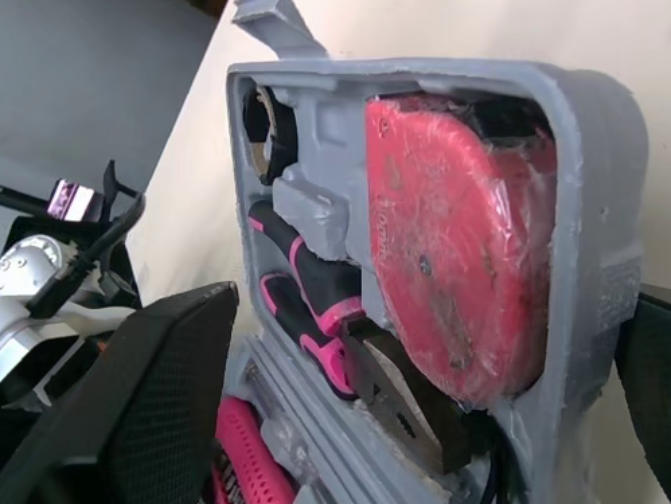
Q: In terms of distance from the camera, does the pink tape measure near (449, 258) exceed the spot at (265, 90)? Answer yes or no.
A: No.
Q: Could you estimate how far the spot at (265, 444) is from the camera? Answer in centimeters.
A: Approximately 23.3 cm.
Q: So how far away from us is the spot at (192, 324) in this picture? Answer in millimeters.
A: Approximately 81 mm.
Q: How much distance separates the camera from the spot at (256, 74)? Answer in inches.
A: Approximately 6.5 in.
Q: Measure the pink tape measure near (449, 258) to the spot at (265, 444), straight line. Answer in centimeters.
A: Approximately 17.1 cm.
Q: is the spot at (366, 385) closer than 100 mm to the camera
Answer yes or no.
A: No.
